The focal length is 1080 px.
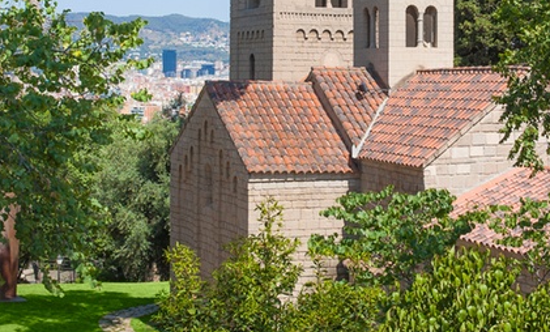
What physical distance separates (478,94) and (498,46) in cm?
1688

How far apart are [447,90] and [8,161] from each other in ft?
52.1

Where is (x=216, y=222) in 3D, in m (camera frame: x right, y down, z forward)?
(-1.30, 1.26, 24.33)

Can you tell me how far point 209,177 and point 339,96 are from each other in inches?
140

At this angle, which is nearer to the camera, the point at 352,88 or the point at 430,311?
the point at 430,311

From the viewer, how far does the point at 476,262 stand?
948 centimetres

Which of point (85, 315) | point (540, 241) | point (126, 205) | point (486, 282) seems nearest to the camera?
point (486, 282)

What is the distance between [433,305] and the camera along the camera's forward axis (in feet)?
29.0

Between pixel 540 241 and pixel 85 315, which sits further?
pixel 85 315

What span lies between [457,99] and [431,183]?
92.3 inches

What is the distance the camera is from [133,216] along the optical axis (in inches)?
1464

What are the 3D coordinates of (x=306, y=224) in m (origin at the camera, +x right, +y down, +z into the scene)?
(0.65, 1.20, 22.42)

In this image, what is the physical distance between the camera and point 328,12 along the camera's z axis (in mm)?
35824

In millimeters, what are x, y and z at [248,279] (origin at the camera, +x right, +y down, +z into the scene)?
(-224, 989, 9587)

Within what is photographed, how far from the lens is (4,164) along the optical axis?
25.1 feet

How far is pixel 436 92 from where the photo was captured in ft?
74.9

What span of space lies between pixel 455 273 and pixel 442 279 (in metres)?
0.12

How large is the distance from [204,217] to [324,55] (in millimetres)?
12268

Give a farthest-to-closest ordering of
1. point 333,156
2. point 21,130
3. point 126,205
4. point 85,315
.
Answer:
point 126,205, point 85,315, point 333,156, point 21,130

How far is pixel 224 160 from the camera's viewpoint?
23.7 m

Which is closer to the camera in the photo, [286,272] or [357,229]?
[286,272]

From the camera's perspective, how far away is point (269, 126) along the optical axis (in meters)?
23.2

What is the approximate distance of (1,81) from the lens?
842 centimetres
